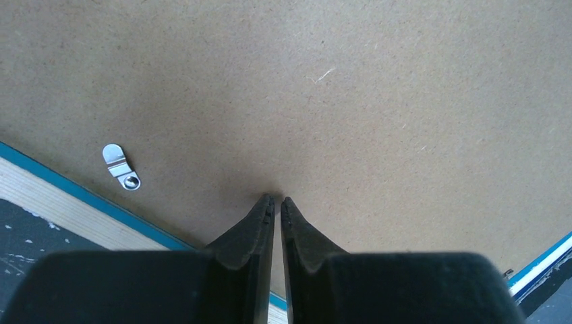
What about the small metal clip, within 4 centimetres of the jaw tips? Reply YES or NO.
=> NO
